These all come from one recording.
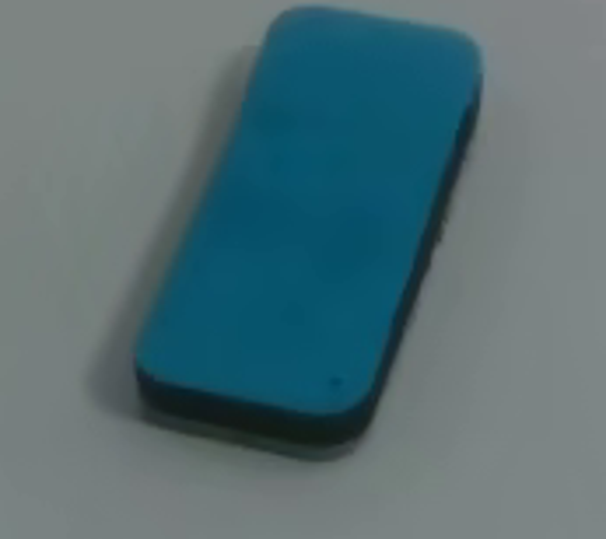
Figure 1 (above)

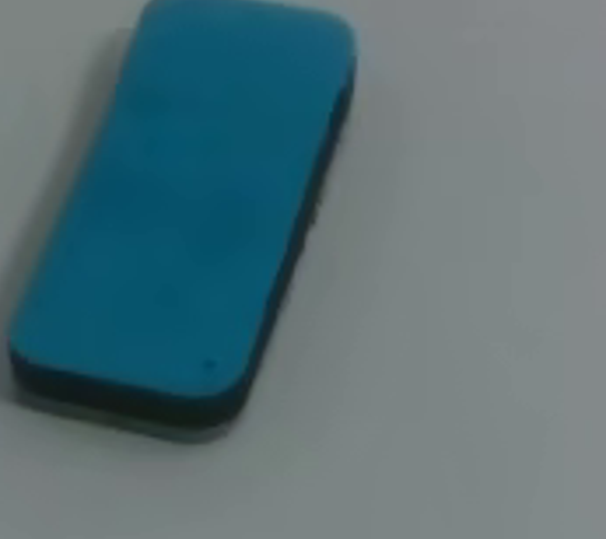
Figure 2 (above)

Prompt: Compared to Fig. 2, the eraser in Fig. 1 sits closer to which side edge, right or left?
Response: right

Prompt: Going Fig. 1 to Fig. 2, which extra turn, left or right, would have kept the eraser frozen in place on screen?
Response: left

